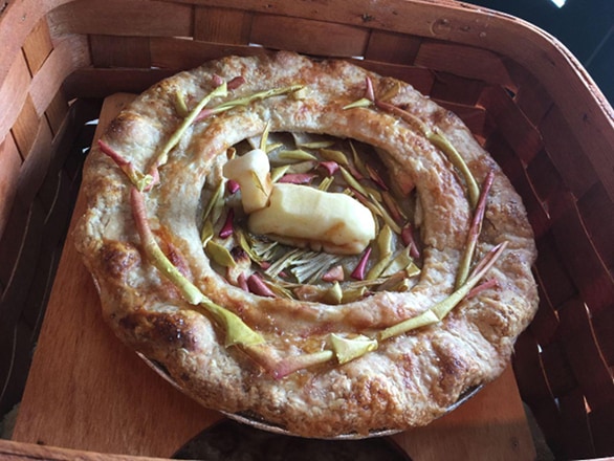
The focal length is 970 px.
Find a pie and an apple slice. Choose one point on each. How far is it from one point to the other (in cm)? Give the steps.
Pie: pixel (308, 243), depth ≈ 55.7 cm
Apple slice: pixel (314, 220), depth ≈ 54.2 cm
Offset in the image plane ≈ 1.4 cm
Depth offset = 55.7 − 54.2 = 1.5 cm
Straight-line distance = √(offset in the image plane² + depth offset²) = √(1.4² + 1.5²) = 2.1 cm
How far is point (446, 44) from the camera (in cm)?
64.7
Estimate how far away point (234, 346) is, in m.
0.490
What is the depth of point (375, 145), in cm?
59.8
